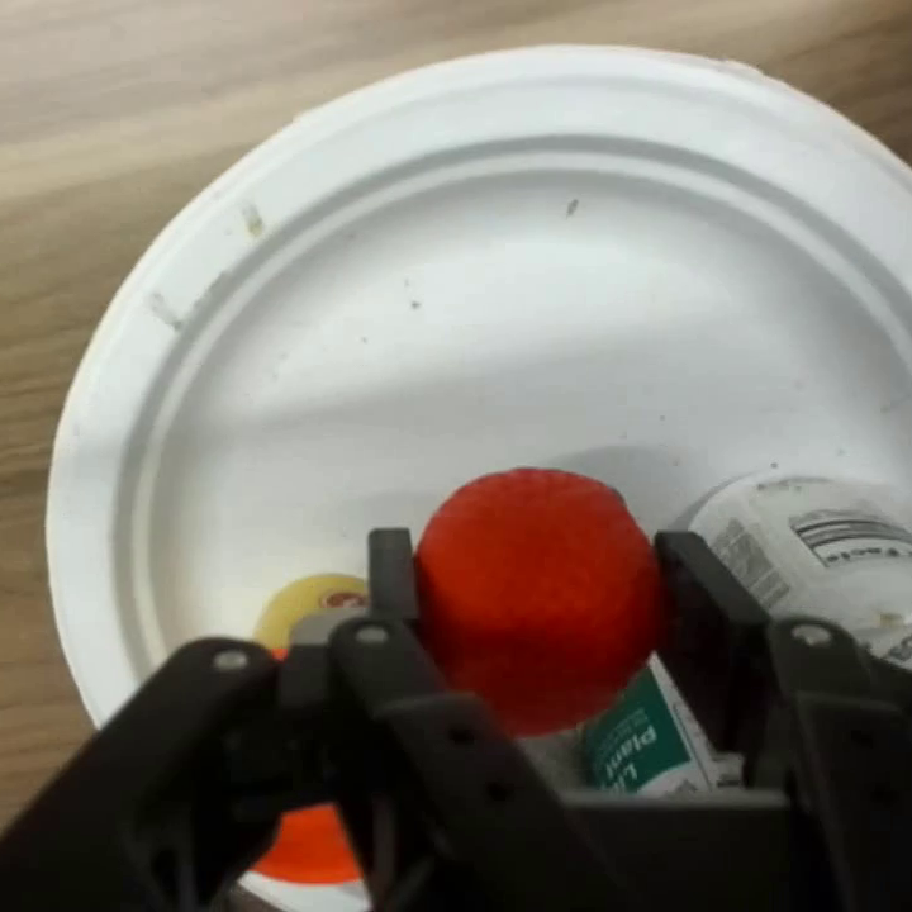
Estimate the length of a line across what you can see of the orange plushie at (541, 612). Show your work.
Real size ≈ 4.6 cm
Endpoints: (511, 471), (567, 728)
Apparent size = sqrt((567 - 511)^2 + (728 - 471)^2) = 263 px
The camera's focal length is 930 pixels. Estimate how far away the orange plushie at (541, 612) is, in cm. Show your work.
Depth = focal length * real size / apparent size = 930 * 4.6 / 263 = 16.3 cm
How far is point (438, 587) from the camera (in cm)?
15.8
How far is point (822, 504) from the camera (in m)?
0.191
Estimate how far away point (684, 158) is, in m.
0.178
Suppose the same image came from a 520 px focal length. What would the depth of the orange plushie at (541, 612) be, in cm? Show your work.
Depth = focal length * real size / apparent size = 520 * 4.6 / 263 = 9.1 cm
